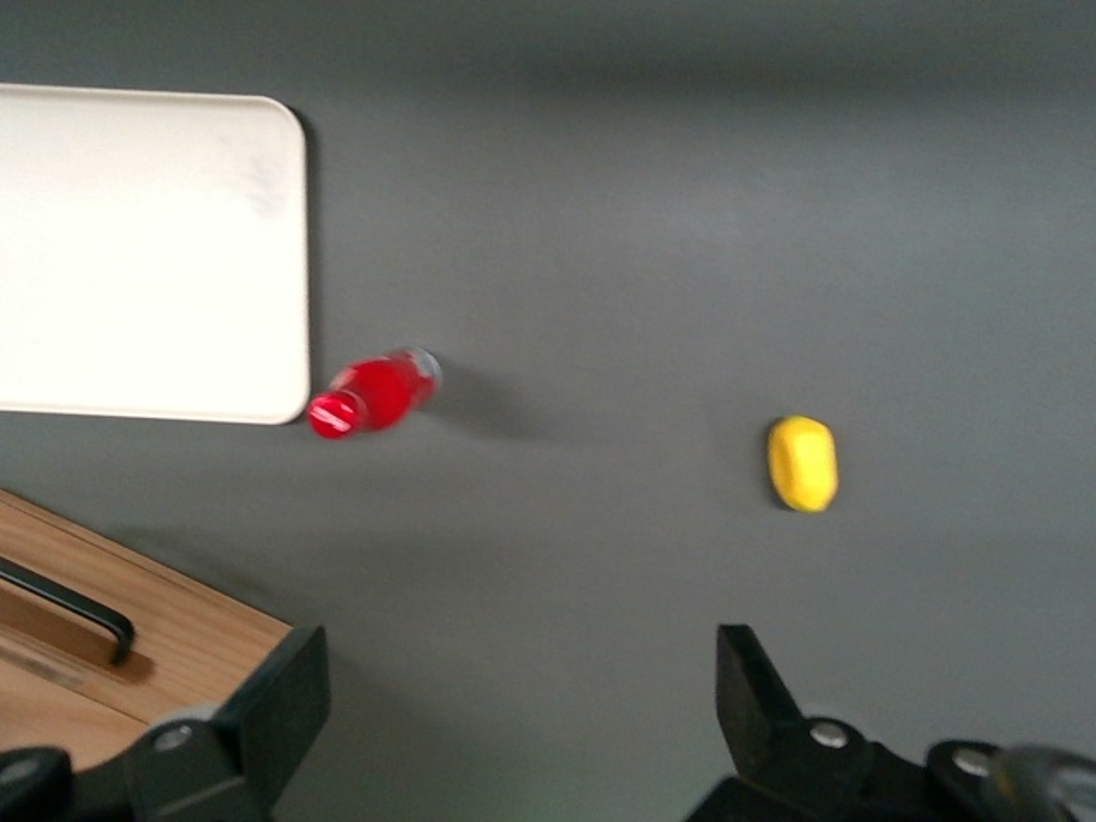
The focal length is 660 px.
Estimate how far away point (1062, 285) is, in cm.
55.0
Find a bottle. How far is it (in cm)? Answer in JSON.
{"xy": [370, 394], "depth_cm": 42.4}
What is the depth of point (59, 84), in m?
0.532
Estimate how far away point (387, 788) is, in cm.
64.8
